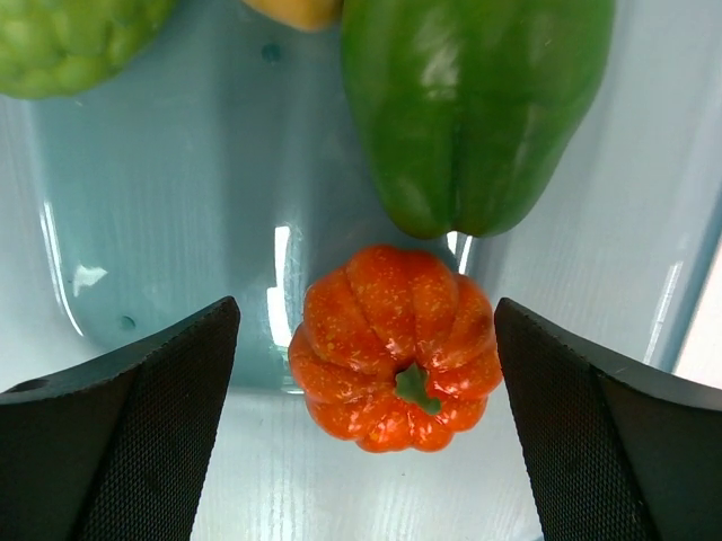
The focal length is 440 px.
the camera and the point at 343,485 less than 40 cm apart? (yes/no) Yes.
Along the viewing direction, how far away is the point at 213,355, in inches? 5 in.
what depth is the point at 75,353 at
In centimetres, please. 21 cm.
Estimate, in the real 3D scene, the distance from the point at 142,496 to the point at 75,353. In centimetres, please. 16 cm.
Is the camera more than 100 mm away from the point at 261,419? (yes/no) Yes.
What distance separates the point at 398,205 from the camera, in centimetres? 14 cm.
